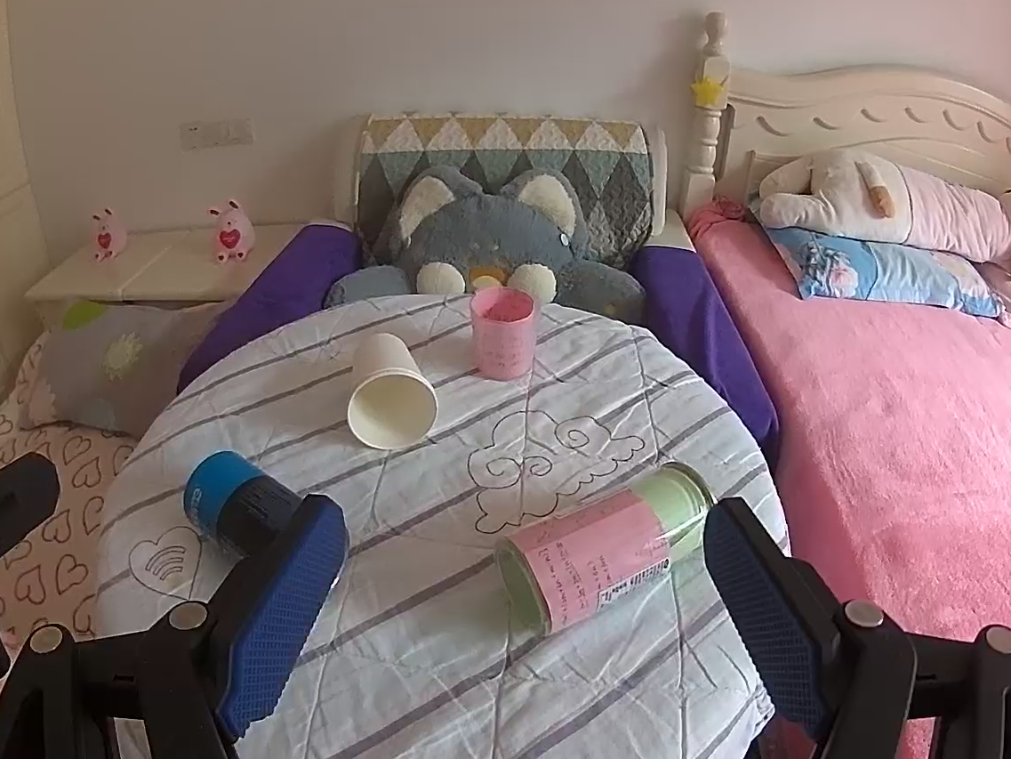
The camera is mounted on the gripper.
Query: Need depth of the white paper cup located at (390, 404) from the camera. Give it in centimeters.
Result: Maybe 44.0cm.
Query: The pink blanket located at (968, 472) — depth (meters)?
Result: The pink blanket located at (968, 472) sits about 0.607m away.
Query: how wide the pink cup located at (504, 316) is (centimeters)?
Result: 5.8cm
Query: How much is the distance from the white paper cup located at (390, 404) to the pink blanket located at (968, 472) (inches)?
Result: Just about 31.8in.
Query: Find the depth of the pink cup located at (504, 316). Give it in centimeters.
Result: Close to 52.6cm.
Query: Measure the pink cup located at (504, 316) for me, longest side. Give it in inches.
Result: Roughly 3.5in.
